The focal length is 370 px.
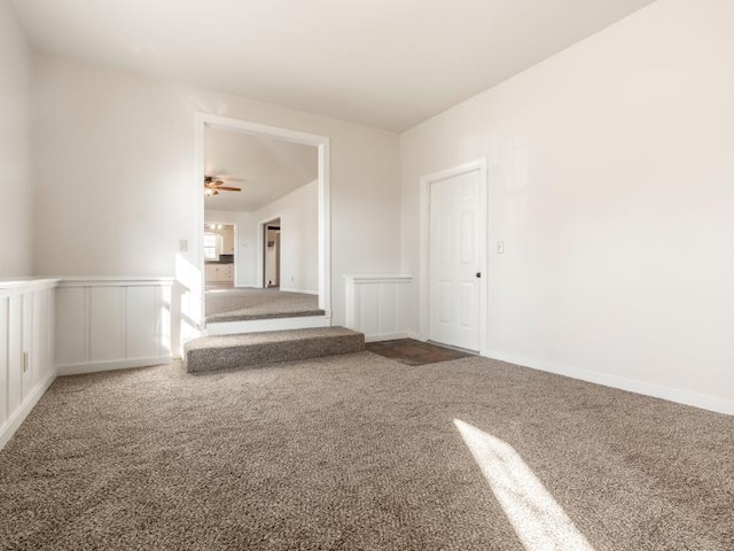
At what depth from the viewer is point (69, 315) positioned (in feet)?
9.98

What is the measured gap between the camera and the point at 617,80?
2.71 metres

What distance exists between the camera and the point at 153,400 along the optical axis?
2.44m

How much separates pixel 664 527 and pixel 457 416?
3.50ft

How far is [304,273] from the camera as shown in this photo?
7922 mm

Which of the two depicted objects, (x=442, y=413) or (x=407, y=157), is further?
(x=407, y=157)

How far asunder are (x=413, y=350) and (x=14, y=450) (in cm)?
317

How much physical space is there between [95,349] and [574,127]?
4.38 meters

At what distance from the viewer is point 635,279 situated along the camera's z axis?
262 cm

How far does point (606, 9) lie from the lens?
2564 mm

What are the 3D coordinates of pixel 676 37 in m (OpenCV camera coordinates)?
(2.02, -1.56, 2.41)

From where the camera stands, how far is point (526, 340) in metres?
3.36

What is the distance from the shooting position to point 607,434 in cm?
194

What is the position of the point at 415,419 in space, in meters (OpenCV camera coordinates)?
(0.28, 0.83, 2.12)

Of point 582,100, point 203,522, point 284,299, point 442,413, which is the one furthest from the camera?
point 284,299

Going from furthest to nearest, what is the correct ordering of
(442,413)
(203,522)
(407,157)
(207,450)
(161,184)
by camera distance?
(407,157), (161,184), (442,413), (207,450), (203,522)

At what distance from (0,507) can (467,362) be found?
10.3ft

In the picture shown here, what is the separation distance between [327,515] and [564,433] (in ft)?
4.48

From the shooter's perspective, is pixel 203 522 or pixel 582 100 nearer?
pixel 203 522

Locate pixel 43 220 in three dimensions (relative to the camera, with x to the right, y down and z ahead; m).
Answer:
(-2.72, -0.46, 3.09)

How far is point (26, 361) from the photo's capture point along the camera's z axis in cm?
220

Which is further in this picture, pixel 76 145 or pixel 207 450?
pixel 76 145

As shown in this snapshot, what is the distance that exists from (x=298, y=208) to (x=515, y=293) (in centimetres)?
567
